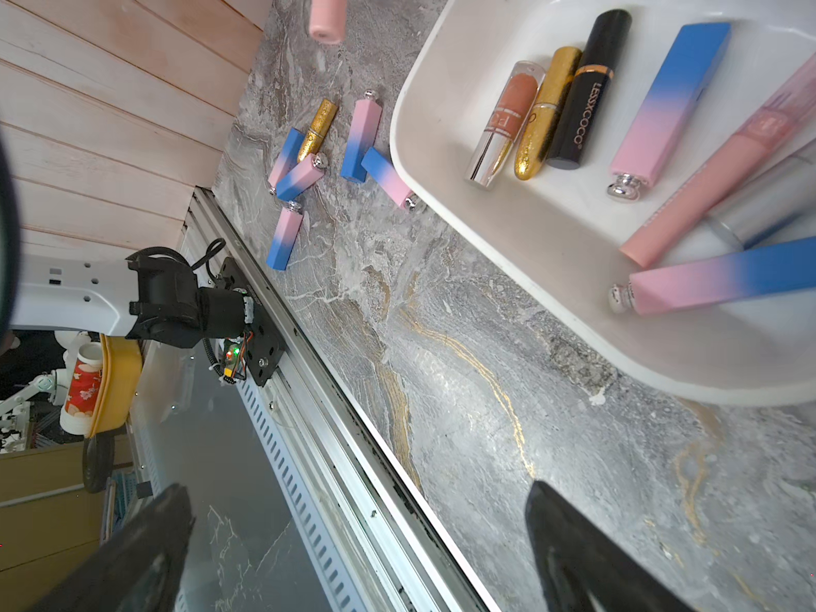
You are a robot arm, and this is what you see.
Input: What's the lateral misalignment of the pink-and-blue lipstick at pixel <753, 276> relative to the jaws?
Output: right 17.1 cm
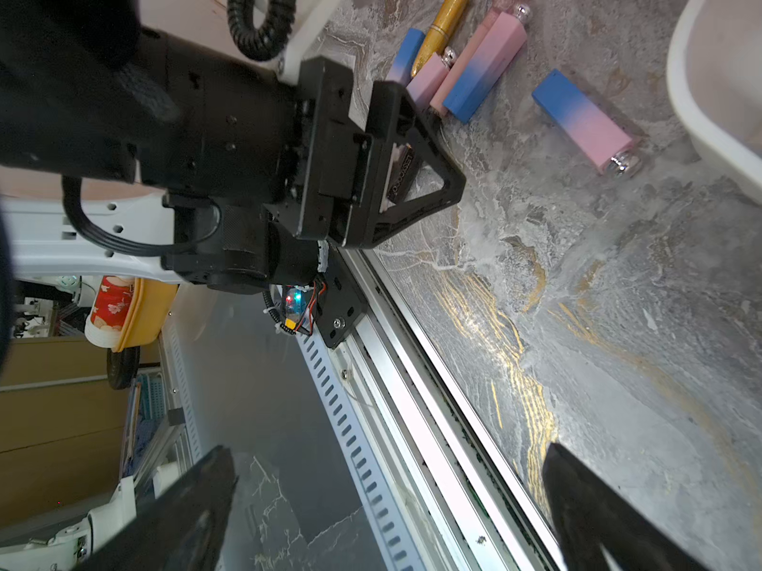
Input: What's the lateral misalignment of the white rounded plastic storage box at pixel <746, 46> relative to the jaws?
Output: right 18.0 cm
